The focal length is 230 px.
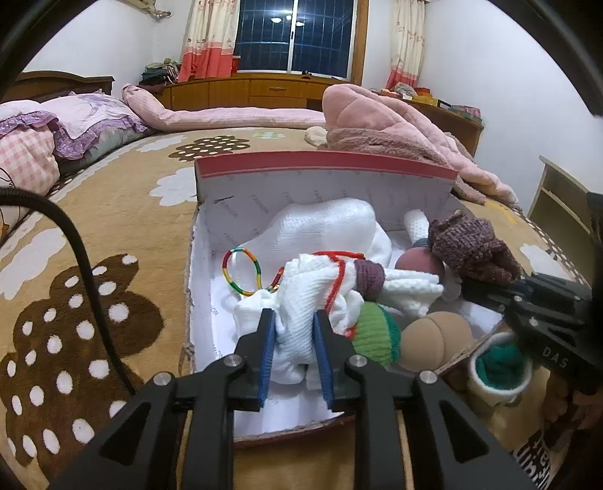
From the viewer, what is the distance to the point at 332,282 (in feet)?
0.396

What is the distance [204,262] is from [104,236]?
0.661 ft

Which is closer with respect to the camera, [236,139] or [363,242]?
[363,242]

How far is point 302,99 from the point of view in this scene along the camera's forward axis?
1.767 meters

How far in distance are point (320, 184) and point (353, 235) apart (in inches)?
2.05

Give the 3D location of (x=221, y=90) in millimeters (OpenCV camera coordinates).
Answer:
(-634, -1518, 1613)

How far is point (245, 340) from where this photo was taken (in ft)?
0.299

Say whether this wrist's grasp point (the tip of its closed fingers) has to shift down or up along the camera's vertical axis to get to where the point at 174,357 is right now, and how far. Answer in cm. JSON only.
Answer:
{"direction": "down", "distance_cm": 2.9}

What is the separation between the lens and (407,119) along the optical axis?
0.421 metres

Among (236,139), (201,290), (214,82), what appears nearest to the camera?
(201,290)

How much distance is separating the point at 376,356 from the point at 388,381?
0.146 ft

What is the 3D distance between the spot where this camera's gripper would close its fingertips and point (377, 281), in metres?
0.056

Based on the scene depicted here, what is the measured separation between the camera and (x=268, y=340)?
0.306 feet

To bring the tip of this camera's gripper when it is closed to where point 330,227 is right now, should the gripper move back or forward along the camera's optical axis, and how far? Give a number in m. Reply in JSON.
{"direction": "forward", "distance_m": 0.039}

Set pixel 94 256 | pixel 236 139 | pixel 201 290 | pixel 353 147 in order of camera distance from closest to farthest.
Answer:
pixel 201 290, pixel 94 256, pixel 353 147, pixel 236 139

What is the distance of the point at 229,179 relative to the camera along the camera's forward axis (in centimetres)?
16.3

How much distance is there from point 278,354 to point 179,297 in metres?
0.102

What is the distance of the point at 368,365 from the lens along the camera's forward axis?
2.83 inches

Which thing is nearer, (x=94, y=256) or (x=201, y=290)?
(x=201, y=290)

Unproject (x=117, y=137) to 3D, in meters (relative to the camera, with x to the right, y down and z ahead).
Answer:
(-0.640, -0.443, 0.581)

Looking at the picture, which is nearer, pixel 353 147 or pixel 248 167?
pixel 248 167

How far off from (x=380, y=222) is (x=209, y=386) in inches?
8.86

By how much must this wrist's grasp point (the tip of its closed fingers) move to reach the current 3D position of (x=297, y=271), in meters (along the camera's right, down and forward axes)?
(0.004, -0.027, 0.001)

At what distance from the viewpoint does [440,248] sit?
138 millimetres

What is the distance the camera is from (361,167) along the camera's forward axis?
18.6cm

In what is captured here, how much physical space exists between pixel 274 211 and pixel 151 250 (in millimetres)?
138

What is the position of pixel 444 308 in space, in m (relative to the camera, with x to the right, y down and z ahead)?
(0.131, 0.043, 0.163)
